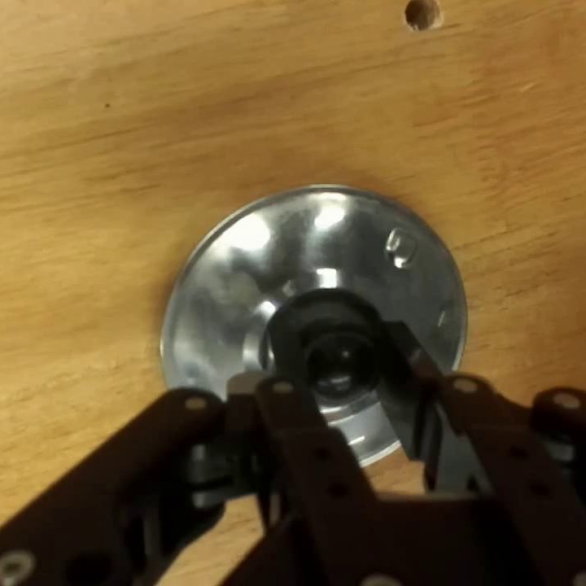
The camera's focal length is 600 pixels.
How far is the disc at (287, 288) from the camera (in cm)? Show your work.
Real size ~ 8.7 cm
Edges: (168, 303), (456, 269)
Size in pixels = sqrt((456 - 168)**2 + (303 - 269)**2) = 290 px
Depth = focal length * real size / size in pixels = 600 * 8.7 / 290 = 18.0 cm
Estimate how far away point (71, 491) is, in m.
0.093
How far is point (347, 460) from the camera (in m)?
0.095
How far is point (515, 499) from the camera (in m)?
0.088
